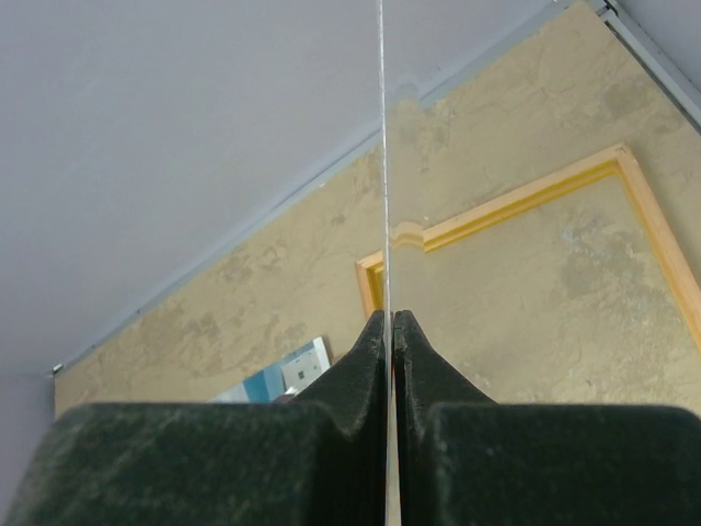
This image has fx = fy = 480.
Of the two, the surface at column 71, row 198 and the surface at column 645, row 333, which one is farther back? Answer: surface at column 71, row 198
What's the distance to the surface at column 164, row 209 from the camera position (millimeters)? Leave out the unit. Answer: 707
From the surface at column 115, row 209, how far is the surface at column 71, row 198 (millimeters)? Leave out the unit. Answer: 52
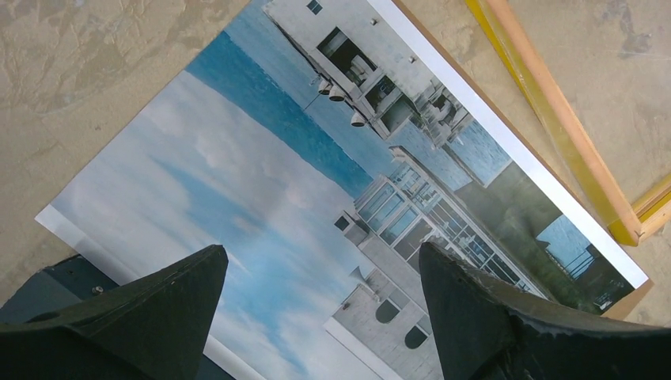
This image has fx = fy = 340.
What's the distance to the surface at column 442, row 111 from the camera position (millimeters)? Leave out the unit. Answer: 274
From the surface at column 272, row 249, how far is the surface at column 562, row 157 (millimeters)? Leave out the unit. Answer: 261
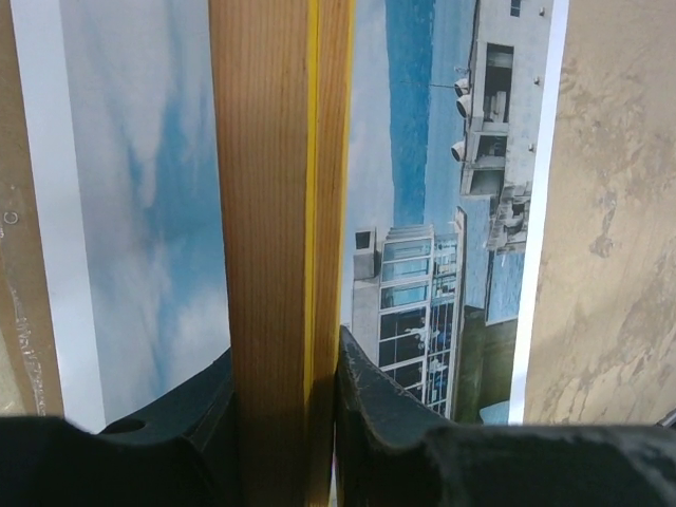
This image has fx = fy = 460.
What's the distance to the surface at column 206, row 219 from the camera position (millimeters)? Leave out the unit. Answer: 197
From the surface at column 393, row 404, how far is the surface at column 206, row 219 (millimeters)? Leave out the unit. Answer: 141
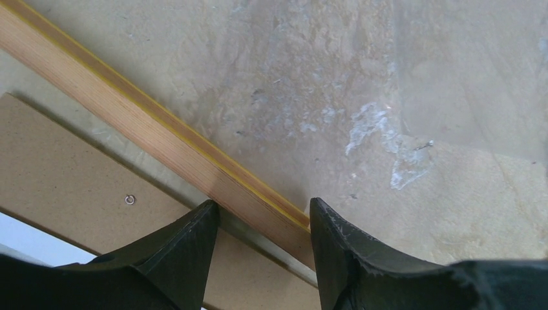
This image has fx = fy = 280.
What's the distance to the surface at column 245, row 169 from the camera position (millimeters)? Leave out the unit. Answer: 153
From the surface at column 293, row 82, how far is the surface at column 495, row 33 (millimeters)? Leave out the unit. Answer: 128
